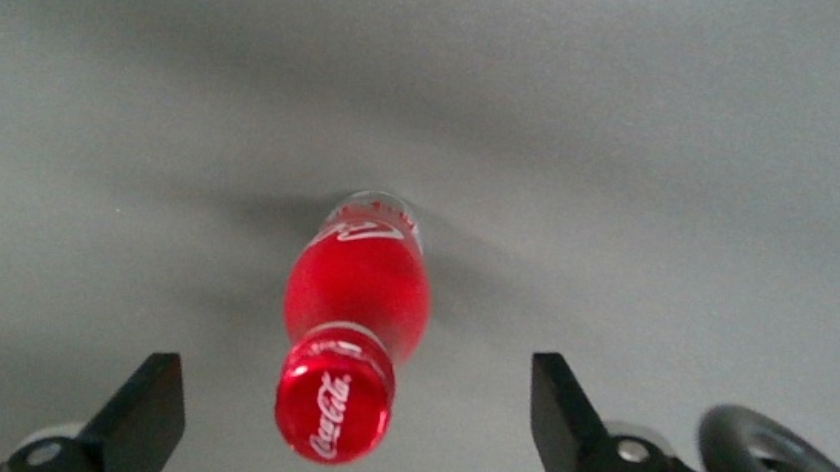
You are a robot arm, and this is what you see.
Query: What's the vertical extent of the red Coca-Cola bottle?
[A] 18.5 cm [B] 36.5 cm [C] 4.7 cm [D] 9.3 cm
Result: [A] 18.5 cm
